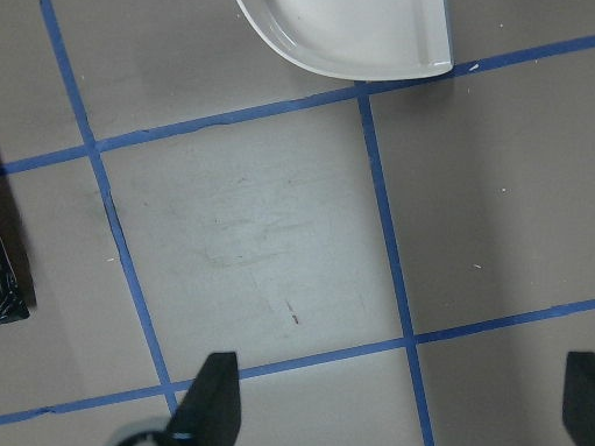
range to the dustpan from gripper tips - 35.4 cm.
